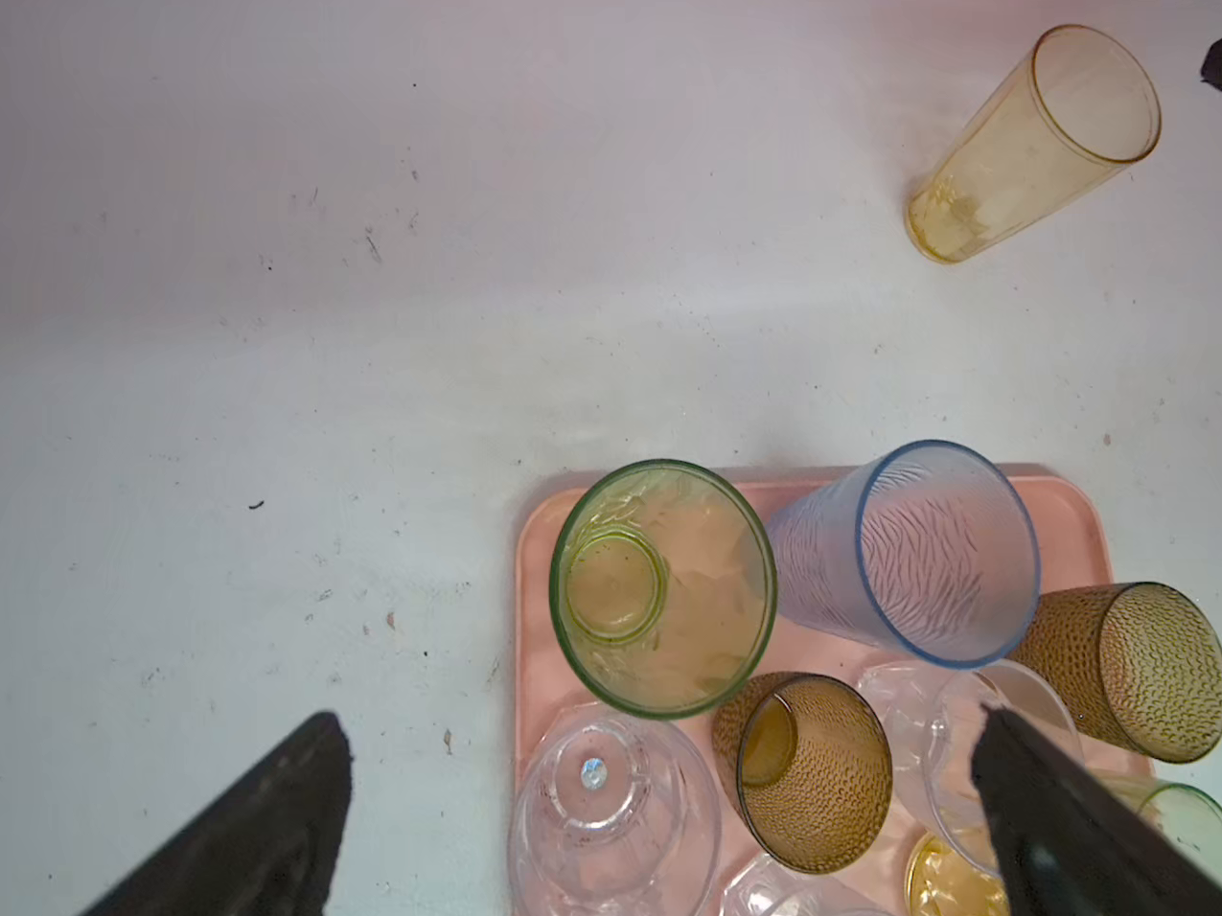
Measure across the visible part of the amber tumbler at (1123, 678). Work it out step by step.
Physical span ~ 7.9 cm
Edges: (1094, 737), (1169, 587)
Span in pixels = sqrt((1169 - 1094)**2 + (737 - 587)**2) = 168 px
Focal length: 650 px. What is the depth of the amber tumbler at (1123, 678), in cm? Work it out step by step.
Distance from the camera = focal length * physical span / span in pixels = 650 * 7.9 / 168 = 30.6 cm
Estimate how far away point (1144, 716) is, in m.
0.307
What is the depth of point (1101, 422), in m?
0.468
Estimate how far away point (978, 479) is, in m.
0.279
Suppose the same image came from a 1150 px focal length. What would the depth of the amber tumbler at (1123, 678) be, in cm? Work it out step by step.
Distance from the camera = focal length * physical span / span in pixels = 1150 * 7.9 / 168 = 54.1 cm
